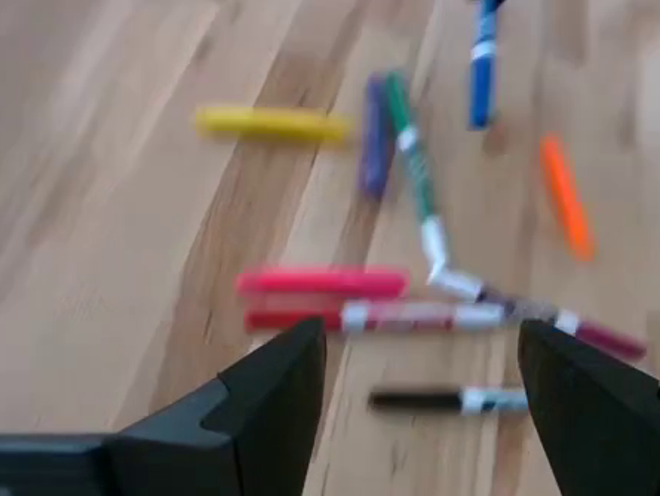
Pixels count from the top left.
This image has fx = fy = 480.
more remote of the point at (45, 70) and the point at (436, 464): point at (45, 70)
camera range to the point at (402, 374) (millimeters): 242
the point at (371, 276) z distance from camera (millimeters): 255
distance from camera to the point at (295, 113) (millimeters): 294
the point at (371, 276) to the point at (402, 374) straight line (millimeters): 53
depth to the point at (502, 216) (millimeters): 291
the point at (638, 207) observed depth (millimeters): 313
